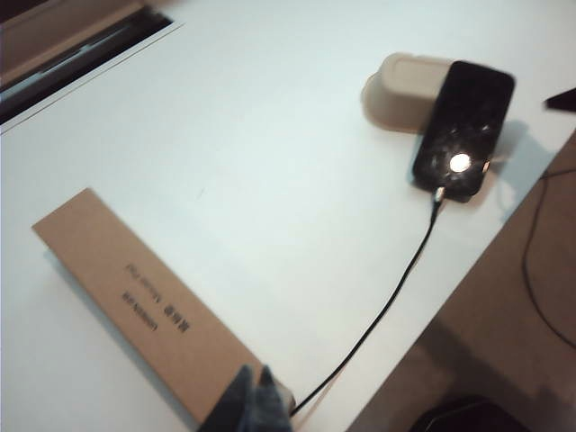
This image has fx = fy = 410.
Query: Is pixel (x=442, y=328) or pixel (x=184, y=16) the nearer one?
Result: pixel (x=184, y=16)
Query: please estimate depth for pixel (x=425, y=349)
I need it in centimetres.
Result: 115.4
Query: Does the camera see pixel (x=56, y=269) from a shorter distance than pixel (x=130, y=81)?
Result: Yes
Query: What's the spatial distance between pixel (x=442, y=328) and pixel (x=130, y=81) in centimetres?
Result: 102.6
